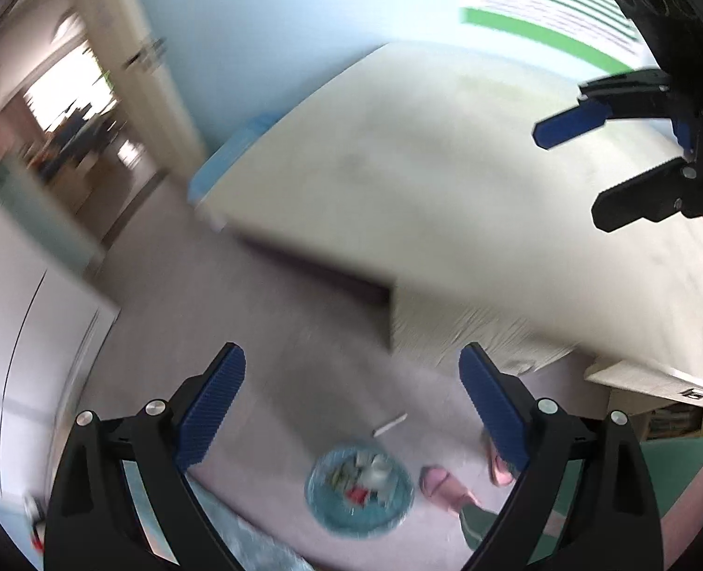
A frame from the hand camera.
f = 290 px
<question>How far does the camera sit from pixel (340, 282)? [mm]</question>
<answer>925</answer>
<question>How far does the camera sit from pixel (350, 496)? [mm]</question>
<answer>549</answer>
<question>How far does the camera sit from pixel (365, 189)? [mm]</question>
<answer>257</answer>
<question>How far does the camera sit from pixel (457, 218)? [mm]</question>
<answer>231</answer>
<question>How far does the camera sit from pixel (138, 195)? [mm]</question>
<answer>1571</answer>
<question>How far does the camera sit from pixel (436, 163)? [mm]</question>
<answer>266</answer>
